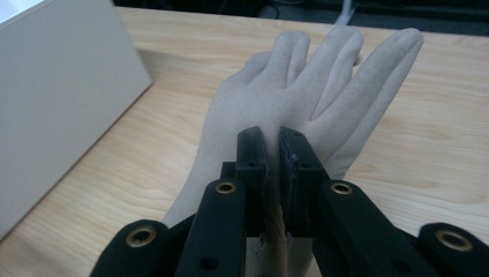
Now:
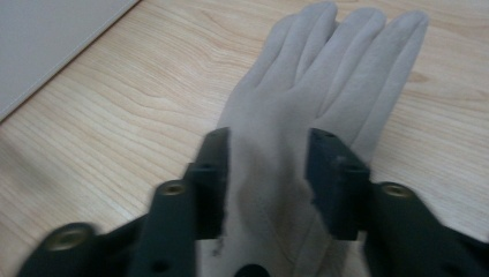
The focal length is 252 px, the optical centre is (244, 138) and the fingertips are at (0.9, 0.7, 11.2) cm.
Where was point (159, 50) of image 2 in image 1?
[147, 149]
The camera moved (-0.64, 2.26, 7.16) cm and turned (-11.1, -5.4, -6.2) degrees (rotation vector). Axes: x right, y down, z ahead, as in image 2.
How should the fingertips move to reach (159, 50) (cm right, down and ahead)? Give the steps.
Match in image 1: (147, 149)
Lens distortion: small
With the camera's turn undone = (147, 149) rotated by (11.1, 5.4, 6.2) degrees = (174, 91)
Parallax in y = 91 - 50 = 41 px
Pixels from centre = 91 - 138 = -47 px
Depth = (focal length * move down - pixels from centre * move ahead) / parallax = (252 * 2.26 - (-47) * 7.16) / 41 = (569.52 - (-336.52)) / 41 = 906.04 / 41 = 22.1 cm
Right of the camera = (x - centre x) * depth / focal length = (159 - 244) * 22.1 / 252 = -7.5 cm
Down from the camera = (y - centre y) * depth / focal length = (50 - 138) * 22.1 / 252 = -7.7 cm
Offset = (right, down, depth) - fingertips = (-7.5, -7.7, 22.1) - (0.9, 0.7, 11.2) = (-8.4, -8.4, 10.9) cm
Would the fingertips close on that exact spot? no
